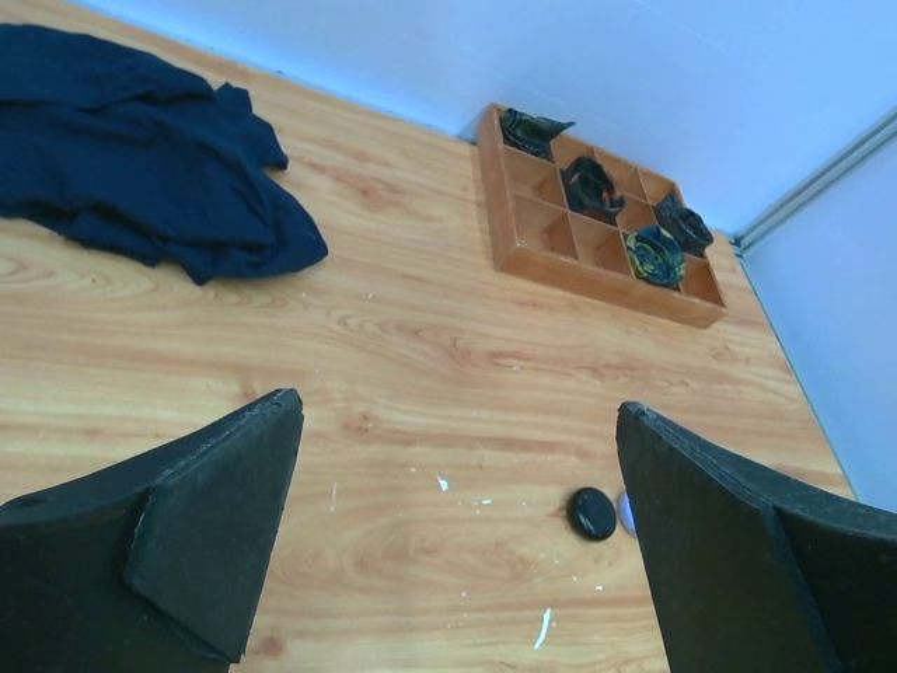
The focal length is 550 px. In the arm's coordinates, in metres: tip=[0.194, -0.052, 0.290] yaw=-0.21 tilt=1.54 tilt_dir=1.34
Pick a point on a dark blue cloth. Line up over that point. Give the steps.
Dark blue cloth: pixel (129, 157)
Going straight down, the gripper lands at: (261, 606)
Offset right in the picture ≈ -0.181 m
Offset up in the picture ≈ 0.290 m
Picture right, in the arm's axes = (cos(yaw), sin(yaw)) = (cos(-0.21), sin(-0.21)) = (0.978, -0.208)
Picture up, in the arm's axes = (-sin(yaw), cos(yaw)) = (0.208, 0.978)
Move = offset right · picture right + offset up · picture up = -0.181 · (0.978, -0.208) + 0.290 · (0.208, 0.978) = (-0.117, 0.321) m
New position = tip + move = (0.194, -0.052) + (-0.117, 0.321) = (0.077, 0.269) m
Length of the move = √((-0.117)² + 0.321²) = 0.342 m
Lined up to begin with (within 0.02 m)? 0.342 ≥ 0.02, so no
